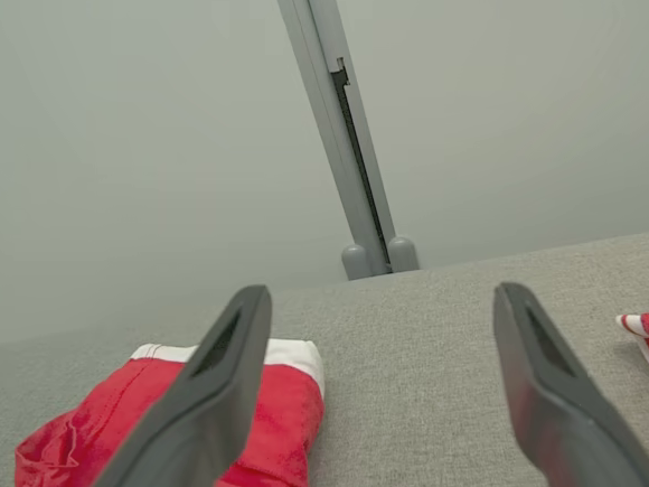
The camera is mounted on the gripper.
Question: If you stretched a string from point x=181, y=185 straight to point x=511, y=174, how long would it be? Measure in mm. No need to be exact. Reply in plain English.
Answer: Best guess: 472 mm.

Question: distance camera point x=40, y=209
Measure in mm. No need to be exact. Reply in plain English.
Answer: Point x=40, y=209 sits about 888 mm away.

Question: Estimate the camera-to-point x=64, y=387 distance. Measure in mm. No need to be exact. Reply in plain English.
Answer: Close to 463 mm.

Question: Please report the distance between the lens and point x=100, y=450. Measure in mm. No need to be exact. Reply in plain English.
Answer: About 287 mm.

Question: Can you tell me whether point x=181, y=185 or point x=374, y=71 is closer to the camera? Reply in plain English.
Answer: point x=374, y=71

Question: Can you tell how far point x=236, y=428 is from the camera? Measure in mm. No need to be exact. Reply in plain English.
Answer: Maybe 86 mm.

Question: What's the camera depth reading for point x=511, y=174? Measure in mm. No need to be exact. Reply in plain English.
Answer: Its depth is about 730 mm.

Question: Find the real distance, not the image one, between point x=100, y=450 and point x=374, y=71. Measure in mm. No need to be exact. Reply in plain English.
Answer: It comes to 558 mm.

